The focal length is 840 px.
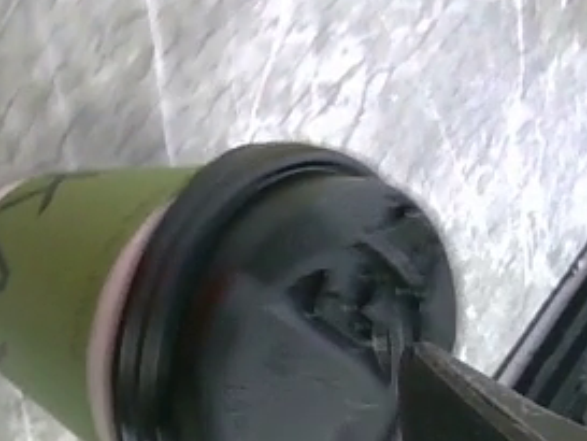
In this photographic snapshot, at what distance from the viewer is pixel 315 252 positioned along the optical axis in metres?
0.168

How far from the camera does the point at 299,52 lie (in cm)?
33.3

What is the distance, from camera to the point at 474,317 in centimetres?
44.8

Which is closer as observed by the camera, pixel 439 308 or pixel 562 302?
pixel 439 308

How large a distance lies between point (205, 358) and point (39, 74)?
0.137 meters

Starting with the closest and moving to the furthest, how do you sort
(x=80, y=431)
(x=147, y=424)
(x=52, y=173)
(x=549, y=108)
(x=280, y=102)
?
(x=147, y=424) → (x=80, y=431) → (x=52, y=173) → (x=280, y=102) → (x=549, y=108)

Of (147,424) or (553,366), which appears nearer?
(147,424)

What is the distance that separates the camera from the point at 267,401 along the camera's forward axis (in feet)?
0.537

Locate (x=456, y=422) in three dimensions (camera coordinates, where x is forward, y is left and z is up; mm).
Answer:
(120, -23, -28)

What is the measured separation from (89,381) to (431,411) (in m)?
0.069

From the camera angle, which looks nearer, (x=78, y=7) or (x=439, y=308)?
(x=439, y=308)

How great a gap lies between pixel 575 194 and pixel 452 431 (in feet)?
1.357

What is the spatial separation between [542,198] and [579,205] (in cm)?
4.4

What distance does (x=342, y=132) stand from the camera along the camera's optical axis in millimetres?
357

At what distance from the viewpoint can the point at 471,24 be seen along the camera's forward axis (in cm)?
41.3

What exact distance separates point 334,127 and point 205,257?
0.204 metres

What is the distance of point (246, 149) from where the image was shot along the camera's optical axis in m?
0.176

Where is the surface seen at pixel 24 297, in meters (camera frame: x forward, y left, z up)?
(0.193, 0.064, -0.018)

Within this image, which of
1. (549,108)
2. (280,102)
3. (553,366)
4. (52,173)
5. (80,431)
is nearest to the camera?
(80,431)

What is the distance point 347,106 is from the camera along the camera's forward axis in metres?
0.357

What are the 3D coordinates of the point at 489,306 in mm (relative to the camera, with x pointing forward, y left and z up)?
(457, -101, -46)

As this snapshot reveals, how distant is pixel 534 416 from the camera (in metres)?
0.110

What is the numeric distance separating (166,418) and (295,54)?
0.205 metres
